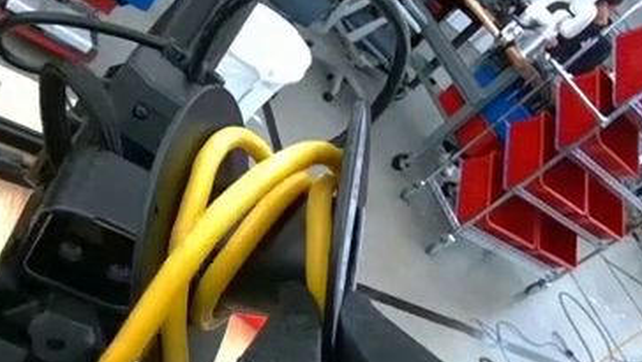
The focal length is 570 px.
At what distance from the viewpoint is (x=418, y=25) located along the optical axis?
148.94 inches

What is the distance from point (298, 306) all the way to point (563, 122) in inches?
124.51

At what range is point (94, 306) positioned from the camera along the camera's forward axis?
0.210 m

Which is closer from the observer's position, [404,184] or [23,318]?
[23,318]

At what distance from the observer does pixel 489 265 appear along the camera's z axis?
3752mm

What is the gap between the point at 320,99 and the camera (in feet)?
11.849

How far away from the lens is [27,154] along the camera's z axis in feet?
2.036

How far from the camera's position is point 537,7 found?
3316mm

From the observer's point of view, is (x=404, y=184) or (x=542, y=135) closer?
(x=542, y=135)

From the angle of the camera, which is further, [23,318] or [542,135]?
[542,135]

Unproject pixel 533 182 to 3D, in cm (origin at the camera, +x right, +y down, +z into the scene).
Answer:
(109.5, 1.5, 307.7)

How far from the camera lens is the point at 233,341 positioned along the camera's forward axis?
2.198 ft

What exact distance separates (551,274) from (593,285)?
1379mm

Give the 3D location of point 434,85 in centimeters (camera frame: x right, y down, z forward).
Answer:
(77.2, -64.9, 407.5)

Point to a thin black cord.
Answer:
(395, 23)

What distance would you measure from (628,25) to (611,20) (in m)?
0.093

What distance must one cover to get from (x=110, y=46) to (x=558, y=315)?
3.403m

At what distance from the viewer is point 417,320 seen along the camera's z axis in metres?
2.666
